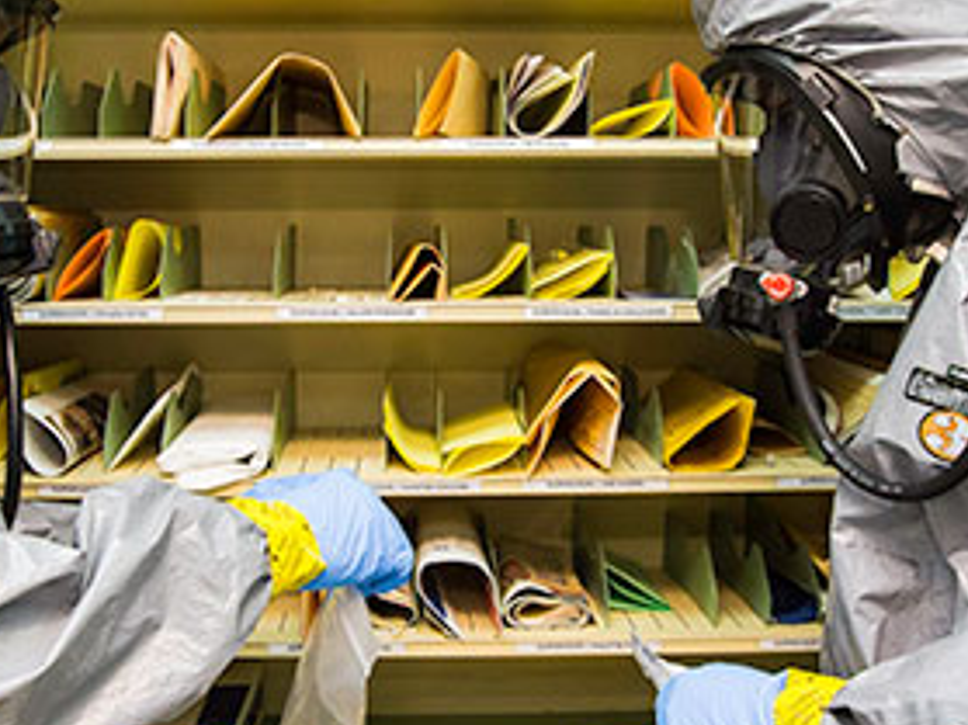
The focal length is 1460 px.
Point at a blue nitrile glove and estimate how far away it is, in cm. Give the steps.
Location: (345, 529)
Edges: (265, 480), (404, 581)
Span in pixels = √((404 − 265)² + (581 − 480)²) = 172 px
True span ≈ 13.8 cm
Depth = focal length × true span / span in pixels = 1460 × 13.8 / 172 = 117.1 cm
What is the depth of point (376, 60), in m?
1.574
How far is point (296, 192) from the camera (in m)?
1.564
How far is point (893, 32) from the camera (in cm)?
101.7
